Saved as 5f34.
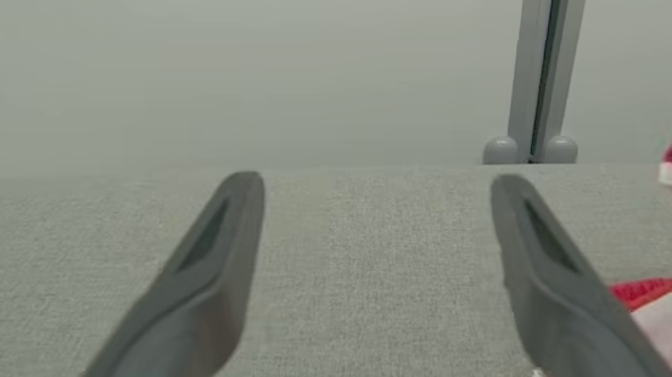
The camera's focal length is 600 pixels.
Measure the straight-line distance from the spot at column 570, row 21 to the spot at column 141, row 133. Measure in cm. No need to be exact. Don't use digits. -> Fifty-two centimetres
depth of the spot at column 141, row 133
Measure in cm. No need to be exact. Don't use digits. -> Seventy-five centimetres
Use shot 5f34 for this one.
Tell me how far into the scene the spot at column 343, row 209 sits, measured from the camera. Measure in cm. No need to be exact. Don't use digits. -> Thirty-seven centimetres
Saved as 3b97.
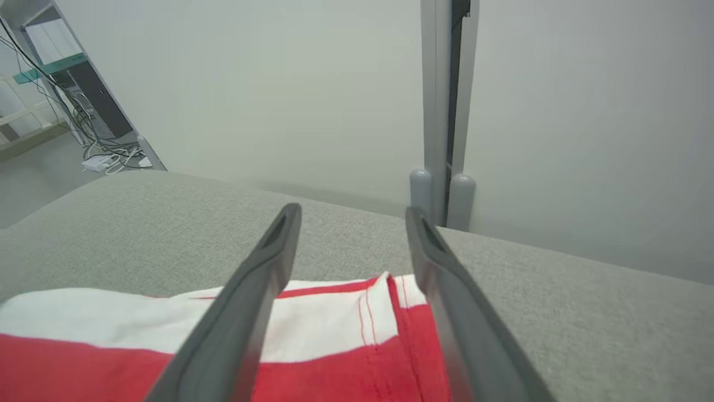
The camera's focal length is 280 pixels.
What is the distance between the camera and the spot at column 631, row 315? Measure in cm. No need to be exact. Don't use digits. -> Fifteen centimetres
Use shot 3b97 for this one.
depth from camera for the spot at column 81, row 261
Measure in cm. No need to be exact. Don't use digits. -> Twenty-four centimetres
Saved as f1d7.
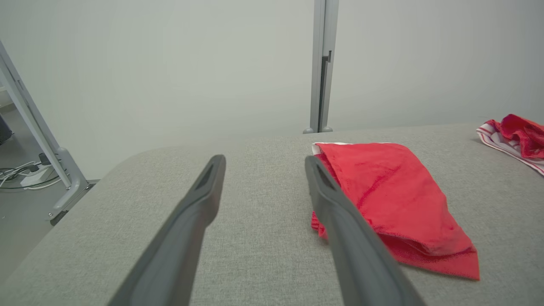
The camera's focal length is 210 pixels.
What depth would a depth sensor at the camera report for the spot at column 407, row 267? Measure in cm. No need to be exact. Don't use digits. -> Twenty centimetres
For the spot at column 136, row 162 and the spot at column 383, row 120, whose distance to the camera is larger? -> The spot at column 383, row 120
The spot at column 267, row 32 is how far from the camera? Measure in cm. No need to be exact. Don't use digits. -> Sixty-three centimetres
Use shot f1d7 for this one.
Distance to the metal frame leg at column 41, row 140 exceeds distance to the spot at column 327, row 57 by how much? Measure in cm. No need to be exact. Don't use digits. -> Fourteen centimetres
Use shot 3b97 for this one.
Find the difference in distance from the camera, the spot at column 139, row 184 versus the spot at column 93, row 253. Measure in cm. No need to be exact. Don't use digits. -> Twelve centimetres
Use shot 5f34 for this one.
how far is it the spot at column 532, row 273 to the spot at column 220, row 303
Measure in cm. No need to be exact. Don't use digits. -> Four centimetres
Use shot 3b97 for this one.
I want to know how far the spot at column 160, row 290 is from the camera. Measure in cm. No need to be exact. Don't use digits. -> Twenty centimetres
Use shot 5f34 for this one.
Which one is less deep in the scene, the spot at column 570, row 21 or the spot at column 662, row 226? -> The spot at column 662, row 226
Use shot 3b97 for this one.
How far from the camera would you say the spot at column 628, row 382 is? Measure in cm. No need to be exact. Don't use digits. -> Thirteen centimetres
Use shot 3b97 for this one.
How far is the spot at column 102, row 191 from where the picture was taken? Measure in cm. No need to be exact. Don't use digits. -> Thirty-six centimetres
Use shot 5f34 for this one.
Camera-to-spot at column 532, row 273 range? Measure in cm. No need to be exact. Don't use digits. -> Eight centimetres
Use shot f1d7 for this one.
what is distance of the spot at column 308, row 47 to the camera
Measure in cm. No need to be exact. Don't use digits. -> Sixty-five centimetres
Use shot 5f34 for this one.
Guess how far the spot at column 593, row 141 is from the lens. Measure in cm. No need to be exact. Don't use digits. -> Seventy centimetres
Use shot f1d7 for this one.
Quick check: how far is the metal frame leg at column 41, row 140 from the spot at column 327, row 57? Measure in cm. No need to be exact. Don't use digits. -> One hundred seventeen centimetres
